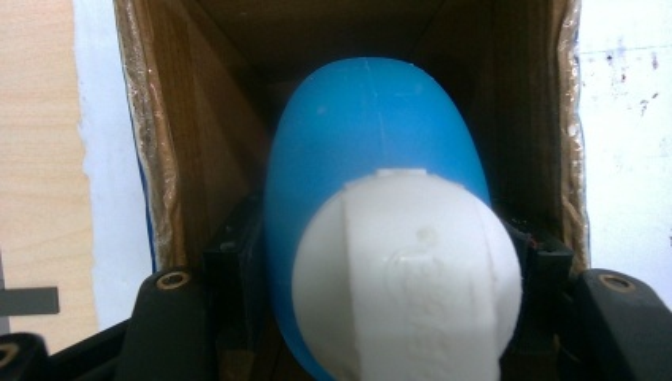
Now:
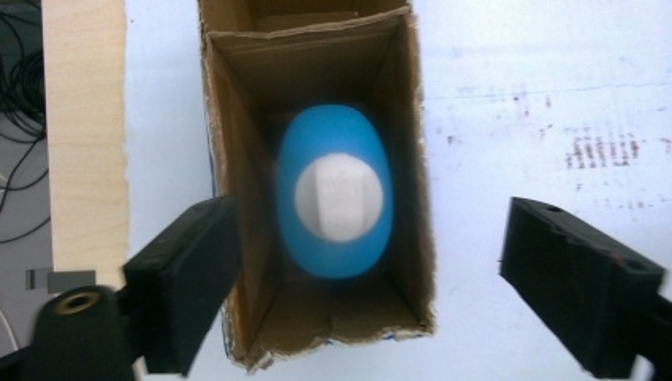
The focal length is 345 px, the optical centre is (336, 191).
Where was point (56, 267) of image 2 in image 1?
[8, 283]
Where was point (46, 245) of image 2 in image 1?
hidden
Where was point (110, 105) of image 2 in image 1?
[61, 74]
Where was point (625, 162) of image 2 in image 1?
out of view
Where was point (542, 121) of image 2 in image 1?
[645, 89]
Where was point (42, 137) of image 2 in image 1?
hidden
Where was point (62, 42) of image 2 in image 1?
out of view
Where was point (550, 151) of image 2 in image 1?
[654, 131]
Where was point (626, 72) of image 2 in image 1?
out of view
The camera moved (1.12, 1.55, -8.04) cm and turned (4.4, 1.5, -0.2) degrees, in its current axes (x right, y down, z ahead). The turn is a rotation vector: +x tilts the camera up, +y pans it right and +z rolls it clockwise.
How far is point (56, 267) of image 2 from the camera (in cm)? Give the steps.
In image 1: (8, 283)
Lens distortion: small
Without the rotation = (8, 283) rotated by (-4.4, -1.5, 0.2) degrees = (-18, 314)
Shift in x = -18 - 56 = -74 px
Pixels from centre = -18 - 336 = -354 px
Depth = (focal length × move right - pixels from centre × move ahead) / shift = (345 × 1.12 - (-354) × (-8.04)) / (-74) = (386.4 - 2846.16) / (-74) = -2459.76 / (-74) = 33.2 cm
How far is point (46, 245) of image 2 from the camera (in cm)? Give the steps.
In image 1: hidden, so can't triangulate
Depth ≈ 96.5 cm
